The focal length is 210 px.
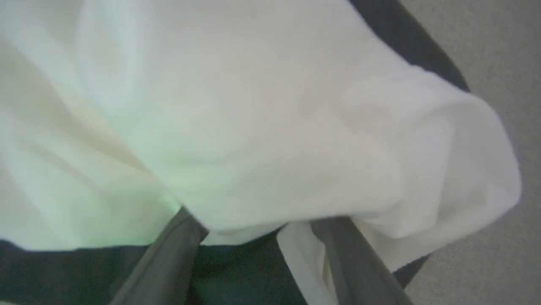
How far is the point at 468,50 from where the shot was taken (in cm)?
16.3

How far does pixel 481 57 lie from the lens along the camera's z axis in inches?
6.48

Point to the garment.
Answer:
(274, 126)

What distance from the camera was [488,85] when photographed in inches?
6.37

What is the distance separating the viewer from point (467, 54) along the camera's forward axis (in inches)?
6.37

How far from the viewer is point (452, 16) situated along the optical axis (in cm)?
16.5

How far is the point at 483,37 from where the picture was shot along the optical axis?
0.552 ft
